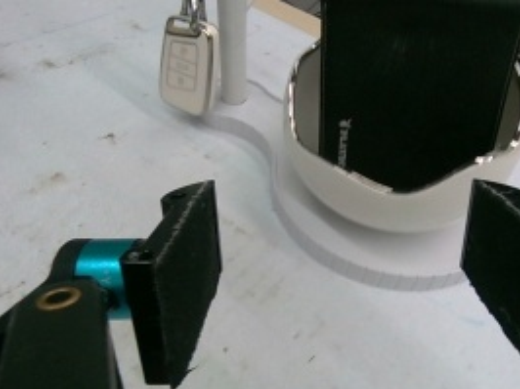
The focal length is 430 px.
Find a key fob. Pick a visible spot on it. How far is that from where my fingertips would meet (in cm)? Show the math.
Where the fingertips would meet: pixel (342, 258), depth ≈ 11.2 cm
Key fob: pixel (188, 73), depth ≈ 29.8 cm
Forward = object depth - fingertip depth = 29.8 - 11.2 = 18.6 cm
Right of the fingertips ≈ -9.3 cm
Down from the fingertips ≈ -12.0 cm
Straight-line distance = √(forward² + right² + down²) = √(18.6² + (-9.3)² + (-12.0)²) = 24.0 cm
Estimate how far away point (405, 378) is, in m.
0.217
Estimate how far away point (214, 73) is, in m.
0.302
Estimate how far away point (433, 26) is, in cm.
20.1
